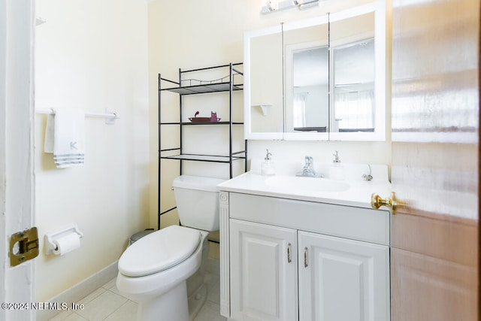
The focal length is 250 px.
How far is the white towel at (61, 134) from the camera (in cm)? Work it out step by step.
Edges: (64, 108), (64, 167)
Physical span ~ 35.8 cm
Span in pixels = 167 - 108 = 59 px
Depth = focal length * physical span / span in pixels = 250 * 35.8 / 59 = 151.7 cm
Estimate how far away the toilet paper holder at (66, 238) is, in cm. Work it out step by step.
Edges: (45, 247), (82, 235)
Physical span ~ 24.1 cm
Span in pixels = sqrt((82 - 45)**2 + (247 - 235)**2) = 39 px
Depth = focal length * physical span / span in pixels = 250 * 24.1 / 39 = 154.5 cm
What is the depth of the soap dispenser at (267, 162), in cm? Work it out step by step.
Edges: (267, 148), (267, 175)
Physical span ~ 17.9 cm
Span in pixels = 175 - 148 = 27 px
Depth = focal length * physical span / span in pixels = 250 * 17.9 / 27 = 165.7 cm
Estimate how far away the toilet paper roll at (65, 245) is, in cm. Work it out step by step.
Edges: (53, 251), (80, 237)
Physical span ~ 19.1 cm
Span in pixels = sqrt((80 - 53)**2 + (251 - 237)**2) = 30 px
Depth = focal length * physical span / span in pixels = 250 * 19.1 / 30 = 159.2 cm
